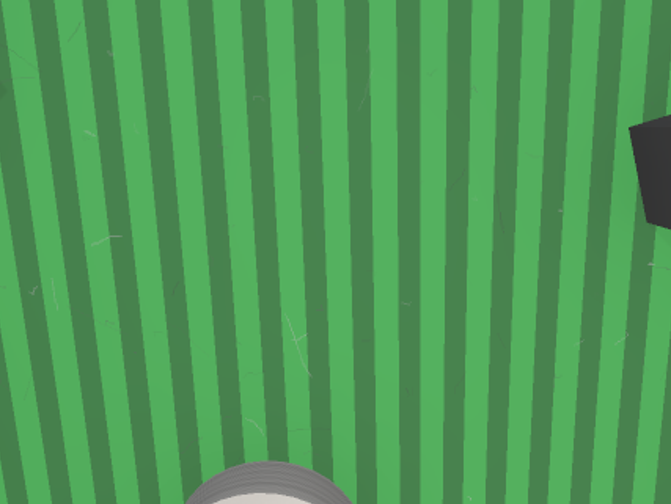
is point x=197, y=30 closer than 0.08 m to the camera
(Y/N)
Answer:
N
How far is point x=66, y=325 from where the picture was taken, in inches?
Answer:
It's 7.7 in away.
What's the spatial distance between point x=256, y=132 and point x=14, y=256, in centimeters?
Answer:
Roughly 7.4 cm in a straight line.
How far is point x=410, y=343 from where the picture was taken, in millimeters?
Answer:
It's roughly 196 mm from the lens.
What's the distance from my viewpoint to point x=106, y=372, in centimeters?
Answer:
19.7 cm or so.
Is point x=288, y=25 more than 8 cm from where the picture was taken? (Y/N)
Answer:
Y
